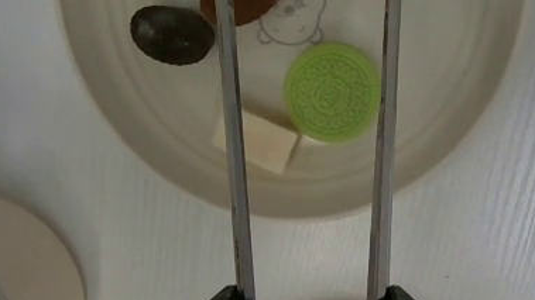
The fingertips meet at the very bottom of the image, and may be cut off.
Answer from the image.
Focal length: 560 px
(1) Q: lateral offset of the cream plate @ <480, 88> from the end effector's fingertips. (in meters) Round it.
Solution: Right 0.07m.
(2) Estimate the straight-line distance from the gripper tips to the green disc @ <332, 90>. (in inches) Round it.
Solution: 5in.
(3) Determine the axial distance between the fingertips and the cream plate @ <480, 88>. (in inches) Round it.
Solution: 4in.
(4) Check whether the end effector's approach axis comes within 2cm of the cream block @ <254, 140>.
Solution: No.
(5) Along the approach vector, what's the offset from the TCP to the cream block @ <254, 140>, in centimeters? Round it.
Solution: 11cm.
